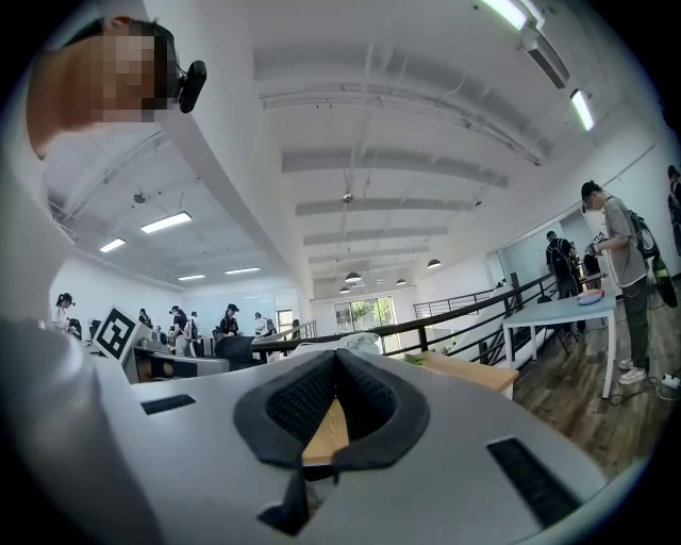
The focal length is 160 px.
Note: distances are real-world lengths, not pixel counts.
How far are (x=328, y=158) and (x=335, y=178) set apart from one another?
536mm

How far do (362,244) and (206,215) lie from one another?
4.81 metres

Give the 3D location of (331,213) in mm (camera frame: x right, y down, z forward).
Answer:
(-143, -1383, 3858)

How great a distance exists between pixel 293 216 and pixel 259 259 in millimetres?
2523

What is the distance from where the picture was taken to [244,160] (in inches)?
45.32

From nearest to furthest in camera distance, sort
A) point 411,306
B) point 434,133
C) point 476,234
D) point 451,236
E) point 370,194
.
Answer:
point 434,133 < point 370,194 < point 476,234 < point 451,236 < point 411,306

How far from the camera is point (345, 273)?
7.13 metres

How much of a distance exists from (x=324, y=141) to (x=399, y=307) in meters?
6.40

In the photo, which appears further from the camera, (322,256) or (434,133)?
(322,256)

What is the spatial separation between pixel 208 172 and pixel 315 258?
5371mm

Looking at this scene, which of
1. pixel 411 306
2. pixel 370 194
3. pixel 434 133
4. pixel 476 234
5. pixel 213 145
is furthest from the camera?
pixel 411 306

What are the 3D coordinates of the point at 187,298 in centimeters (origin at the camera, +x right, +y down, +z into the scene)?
(-569.5, 111.5, 480.0)

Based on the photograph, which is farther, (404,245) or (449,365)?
(404,245)

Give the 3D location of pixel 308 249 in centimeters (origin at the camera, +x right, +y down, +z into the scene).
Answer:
(-102.3, -69.3, 556.9)

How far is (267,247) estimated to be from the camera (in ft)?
6.94

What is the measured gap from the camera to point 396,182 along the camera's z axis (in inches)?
127.95

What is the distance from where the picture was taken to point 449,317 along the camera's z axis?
4.387 ft

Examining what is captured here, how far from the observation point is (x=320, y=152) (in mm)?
2322

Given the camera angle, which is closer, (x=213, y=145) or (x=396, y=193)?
(x=213, y=145)

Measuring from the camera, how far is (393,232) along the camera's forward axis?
5331 millimetres

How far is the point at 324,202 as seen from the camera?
144.83 inches

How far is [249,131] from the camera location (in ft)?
3.78

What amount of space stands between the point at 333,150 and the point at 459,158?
2605mm
